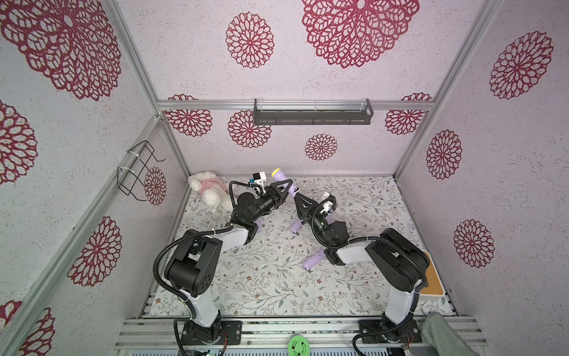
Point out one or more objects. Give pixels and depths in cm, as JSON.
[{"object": "white plush toy pink", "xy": [216, 192], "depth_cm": 93.3}, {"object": "green cloth", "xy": [446, 341], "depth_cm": 71.3}, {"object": "green round disc", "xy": [298, 345], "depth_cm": 69.2}]
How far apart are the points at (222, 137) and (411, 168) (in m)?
0.995
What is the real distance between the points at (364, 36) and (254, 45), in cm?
39.0
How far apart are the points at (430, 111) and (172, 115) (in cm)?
113.9
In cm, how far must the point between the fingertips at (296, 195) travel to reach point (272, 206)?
9.9
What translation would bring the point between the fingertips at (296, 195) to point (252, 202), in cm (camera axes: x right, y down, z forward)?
-14.2, 2.4, -12.4
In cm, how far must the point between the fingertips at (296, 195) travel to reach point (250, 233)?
21.8
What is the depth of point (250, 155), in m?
1.172
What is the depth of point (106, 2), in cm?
67.7
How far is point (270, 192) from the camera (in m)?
0.749
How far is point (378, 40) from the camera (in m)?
0.780
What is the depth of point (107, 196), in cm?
65.7
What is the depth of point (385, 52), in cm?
81.0
